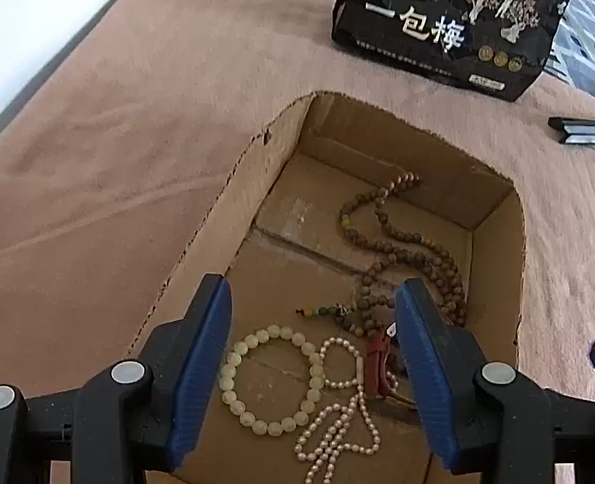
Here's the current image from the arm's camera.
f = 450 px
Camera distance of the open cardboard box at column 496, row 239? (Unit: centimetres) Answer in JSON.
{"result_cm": 28.9}
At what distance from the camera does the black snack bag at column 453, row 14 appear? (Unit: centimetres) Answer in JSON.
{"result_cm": 38.5}
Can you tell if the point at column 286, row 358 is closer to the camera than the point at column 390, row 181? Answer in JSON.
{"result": true}
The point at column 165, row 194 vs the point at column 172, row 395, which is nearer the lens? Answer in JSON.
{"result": "point at column 172, row 395"}
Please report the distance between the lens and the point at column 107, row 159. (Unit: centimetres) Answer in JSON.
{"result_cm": 29.0}
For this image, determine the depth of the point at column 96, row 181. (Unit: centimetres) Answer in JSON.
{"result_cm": 27.9}
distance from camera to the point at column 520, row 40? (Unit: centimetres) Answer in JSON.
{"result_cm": 39.6}
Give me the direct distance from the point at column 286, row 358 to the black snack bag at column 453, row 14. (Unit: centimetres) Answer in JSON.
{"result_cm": 36.0}
